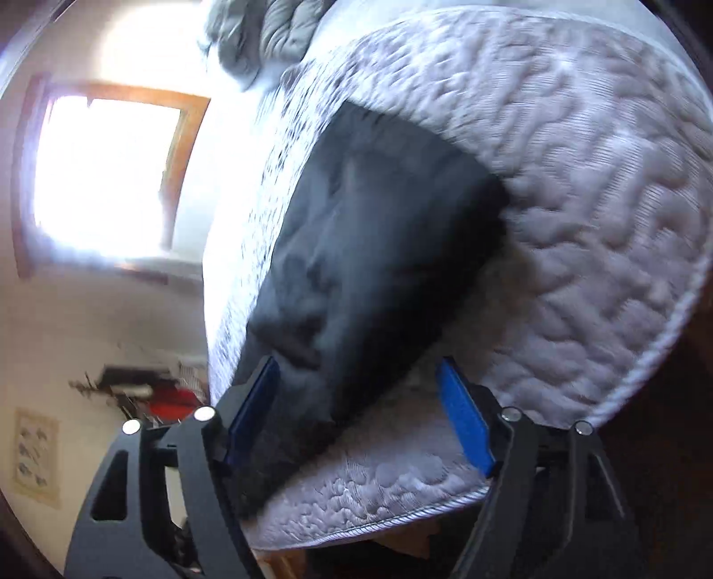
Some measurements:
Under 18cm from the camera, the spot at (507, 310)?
Yes
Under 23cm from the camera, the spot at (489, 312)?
Yes
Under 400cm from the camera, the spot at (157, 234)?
Yes
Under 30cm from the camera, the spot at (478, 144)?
Yes
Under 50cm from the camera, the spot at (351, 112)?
Yes
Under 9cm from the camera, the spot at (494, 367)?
No
